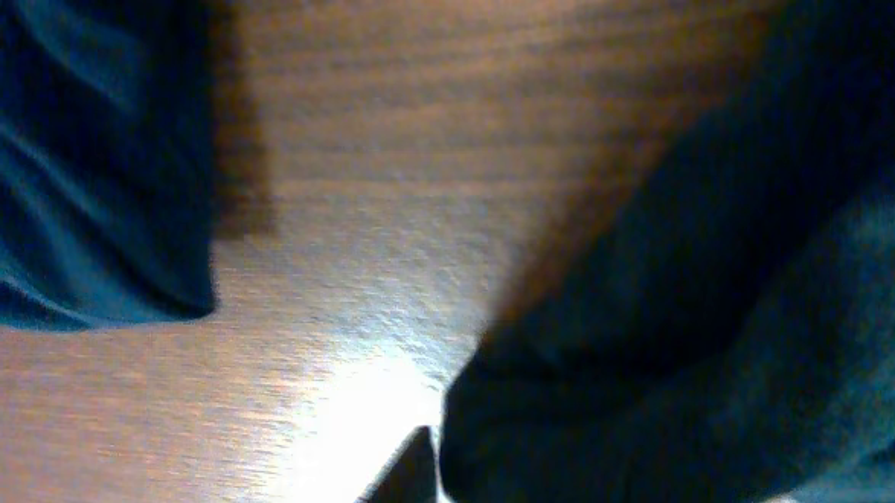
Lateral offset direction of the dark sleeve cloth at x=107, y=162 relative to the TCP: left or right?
left

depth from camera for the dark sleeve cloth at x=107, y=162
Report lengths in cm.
~8.2 centimetres

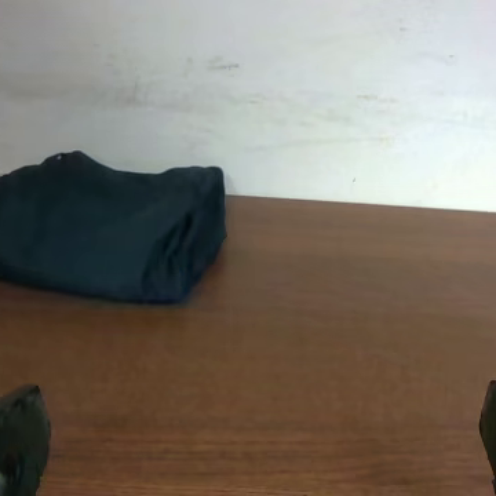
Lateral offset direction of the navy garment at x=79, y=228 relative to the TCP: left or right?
left

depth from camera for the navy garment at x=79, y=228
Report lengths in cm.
~42.0 centimetres

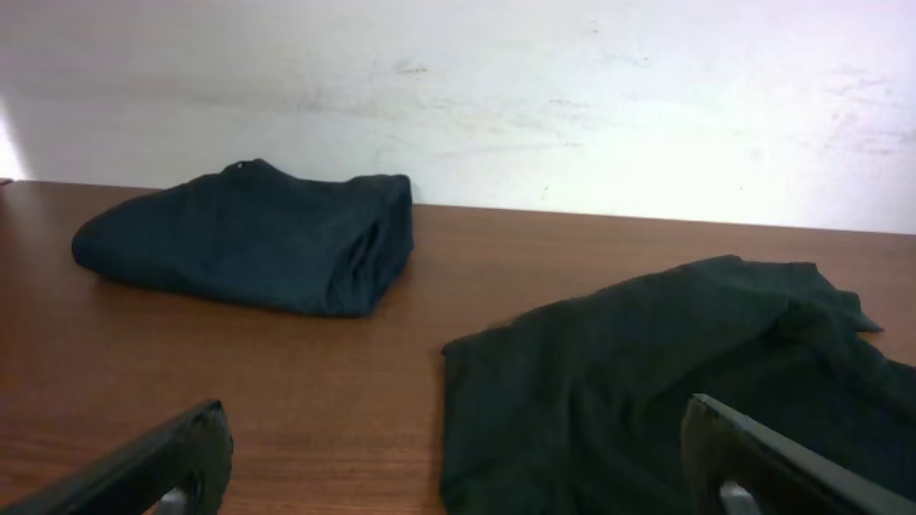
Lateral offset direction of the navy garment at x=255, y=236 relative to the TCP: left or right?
left

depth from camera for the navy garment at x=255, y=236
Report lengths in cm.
~42.2 centimetres

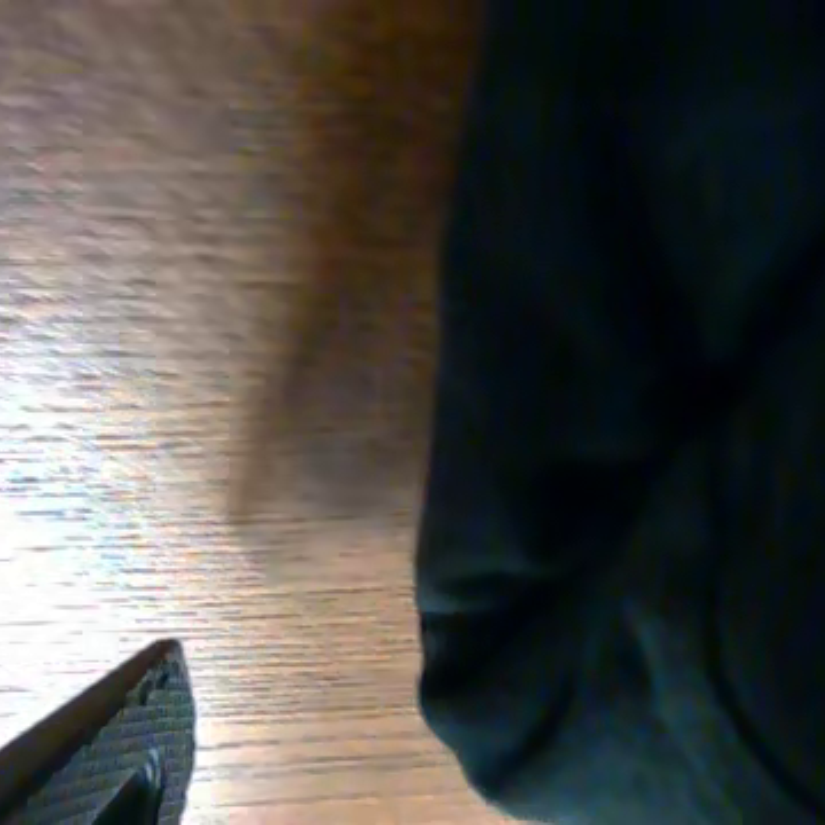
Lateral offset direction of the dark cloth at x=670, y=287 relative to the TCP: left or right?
right

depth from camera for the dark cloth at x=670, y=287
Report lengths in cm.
~6.6 centimetres

